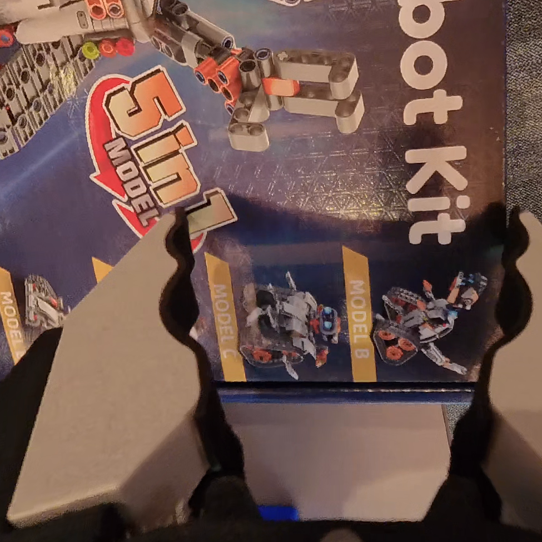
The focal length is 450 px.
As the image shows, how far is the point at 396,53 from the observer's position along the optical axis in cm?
11.9

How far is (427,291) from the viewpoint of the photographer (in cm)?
13.2

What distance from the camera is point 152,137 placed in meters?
0.15

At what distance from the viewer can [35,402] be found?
0.08m

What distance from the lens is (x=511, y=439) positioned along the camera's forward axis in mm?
63

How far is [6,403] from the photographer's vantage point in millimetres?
80

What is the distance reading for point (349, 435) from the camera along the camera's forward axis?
0.737 feet

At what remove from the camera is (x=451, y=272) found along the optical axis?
5.03 inches

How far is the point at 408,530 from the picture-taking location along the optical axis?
51 mm
